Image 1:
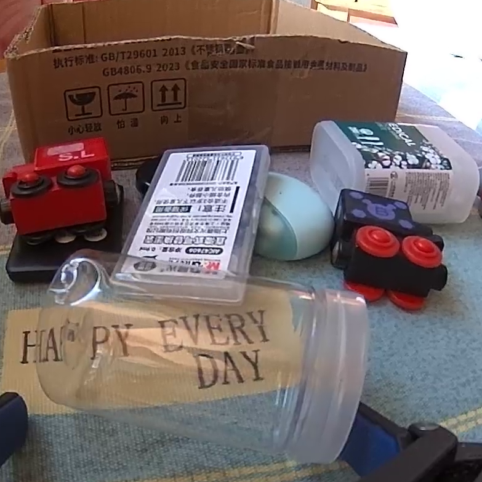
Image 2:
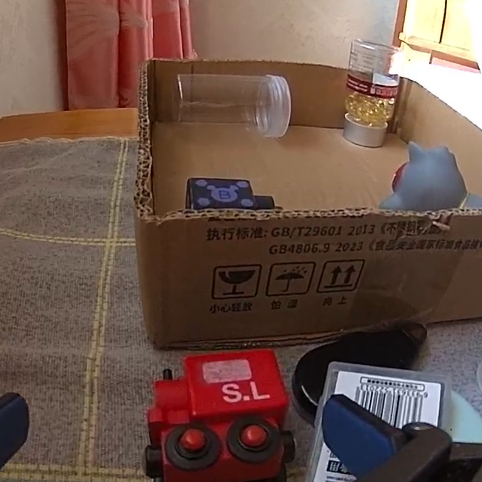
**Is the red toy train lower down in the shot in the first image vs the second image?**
no

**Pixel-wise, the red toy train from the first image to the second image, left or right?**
right

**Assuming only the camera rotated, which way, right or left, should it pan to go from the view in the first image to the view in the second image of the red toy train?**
left

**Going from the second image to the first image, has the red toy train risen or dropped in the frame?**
risen

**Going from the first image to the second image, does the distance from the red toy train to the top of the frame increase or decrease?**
increase

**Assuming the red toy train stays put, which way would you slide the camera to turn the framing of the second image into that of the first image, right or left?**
right

